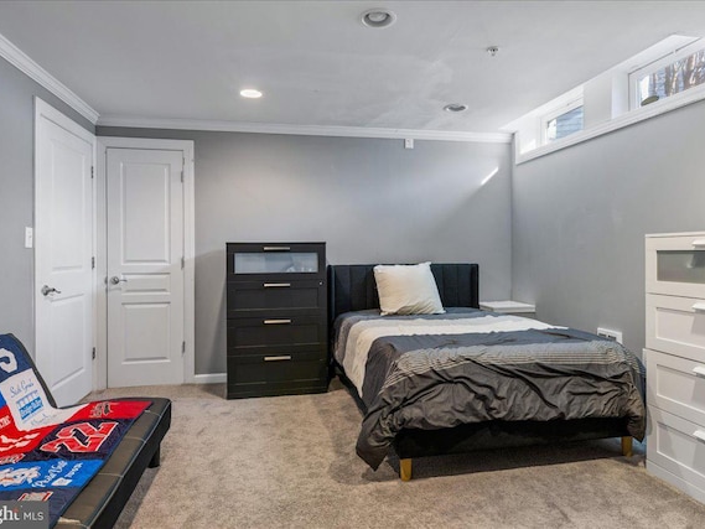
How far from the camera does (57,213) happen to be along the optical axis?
3.11 m

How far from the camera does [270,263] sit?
3685 millimetres

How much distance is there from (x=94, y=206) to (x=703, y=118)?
4.34m

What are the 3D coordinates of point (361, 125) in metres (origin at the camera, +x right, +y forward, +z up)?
(0.08, 4.09, 1.30)

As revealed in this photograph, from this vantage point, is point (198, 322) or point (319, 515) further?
point (198, 322)

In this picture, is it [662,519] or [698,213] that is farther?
[698,213]

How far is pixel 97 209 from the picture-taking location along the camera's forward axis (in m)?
3.74

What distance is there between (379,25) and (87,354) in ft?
11.0

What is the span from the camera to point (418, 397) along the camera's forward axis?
2.12 m

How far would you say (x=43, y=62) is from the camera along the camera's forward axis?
271cm

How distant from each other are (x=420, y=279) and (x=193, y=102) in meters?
2.33

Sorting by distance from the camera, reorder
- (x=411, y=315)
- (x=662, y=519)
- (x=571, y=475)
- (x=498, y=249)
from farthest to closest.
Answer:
(x=498, y=249) → (x=411, y=315) → (x=571, y=475) → (x=662, y=519)

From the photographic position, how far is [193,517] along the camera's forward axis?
194cm

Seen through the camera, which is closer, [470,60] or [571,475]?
[571,475]

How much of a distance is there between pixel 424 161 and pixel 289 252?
66.8 inches

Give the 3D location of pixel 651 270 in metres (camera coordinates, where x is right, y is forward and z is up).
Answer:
(1.55, 2.24, -0.03)

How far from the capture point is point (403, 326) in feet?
9.97

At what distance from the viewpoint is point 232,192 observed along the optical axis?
403cm

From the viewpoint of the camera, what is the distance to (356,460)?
244 cm

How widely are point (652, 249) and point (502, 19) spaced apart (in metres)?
1.42

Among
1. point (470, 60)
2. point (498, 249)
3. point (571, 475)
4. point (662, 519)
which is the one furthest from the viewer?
point (498, 249)

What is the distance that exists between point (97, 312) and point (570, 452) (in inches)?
147

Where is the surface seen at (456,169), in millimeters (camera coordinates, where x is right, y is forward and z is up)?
(1060, 4417, 971)
